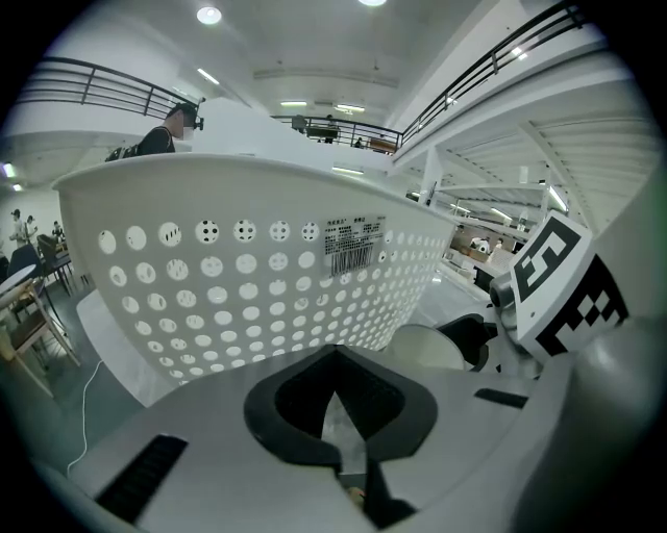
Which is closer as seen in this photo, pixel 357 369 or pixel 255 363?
pixel 357 369

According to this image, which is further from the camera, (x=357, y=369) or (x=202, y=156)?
(x=357, y=369)

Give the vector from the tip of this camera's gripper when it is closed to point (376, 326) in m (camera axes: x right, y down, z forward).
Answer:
(0.044, 0.015, 0.069)

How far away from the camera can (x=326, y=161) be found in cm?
315.7

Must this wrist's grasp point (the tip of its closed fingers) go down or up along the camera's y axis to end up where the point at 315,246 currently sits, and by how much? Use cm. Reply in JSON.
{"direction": "up", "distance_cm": 6.6}

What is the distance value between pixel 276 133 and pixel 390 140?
10.805 feet

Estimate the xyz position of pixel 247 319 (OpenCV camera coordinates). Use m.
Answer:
(-0.050, 0.029, 0.083)

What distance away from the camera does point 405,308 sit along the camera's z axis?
0.659 ft

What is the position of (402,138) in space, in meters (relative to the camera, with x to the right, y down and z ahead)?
(2.063, -3.893, 3.664)

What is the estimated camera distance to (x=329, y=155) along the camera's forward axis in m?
3.135

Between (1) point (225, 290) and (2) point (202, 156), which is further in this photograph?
(1) point (225, 290)

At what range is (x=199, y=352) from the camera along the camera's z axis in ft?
0.244

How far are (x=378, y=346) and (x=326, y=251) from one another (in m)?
0.198

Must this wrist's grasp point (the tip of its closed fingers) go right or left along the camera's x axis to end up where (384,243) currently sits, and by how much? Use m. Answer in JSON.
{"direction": "right", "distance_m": 0.029}

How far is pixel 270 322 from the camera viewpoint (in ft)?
0.306

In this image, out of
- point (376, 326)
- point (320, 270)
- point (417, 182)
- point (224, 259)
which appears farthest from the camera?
point (417, 182)

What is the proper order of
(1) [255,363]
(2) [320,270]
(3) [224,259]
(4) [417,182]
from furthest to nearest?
(4) [417,182] > (1) [255,363] > (2) [320,270] > (3) [224,259]

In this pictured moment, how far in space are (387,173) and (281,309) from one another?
574.1 cm

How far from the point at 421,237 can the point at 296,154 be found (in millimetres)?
3914

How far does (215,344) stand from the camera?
7.8cm

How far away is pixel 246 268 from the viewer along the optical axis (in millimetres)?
70

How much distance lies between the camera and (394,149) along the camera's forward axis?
393.3 centimetres

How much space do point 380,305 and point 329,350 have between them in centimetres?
8.3

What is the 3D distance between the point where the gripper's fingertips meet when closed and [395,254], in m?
0.081

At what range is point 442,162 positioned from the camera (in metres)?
2.177

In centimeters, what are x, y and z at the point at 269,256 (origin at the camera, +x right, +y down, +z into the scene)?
(-3.1, -0.6, 7.3)

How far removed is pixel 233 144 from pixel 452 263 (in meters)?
5.331
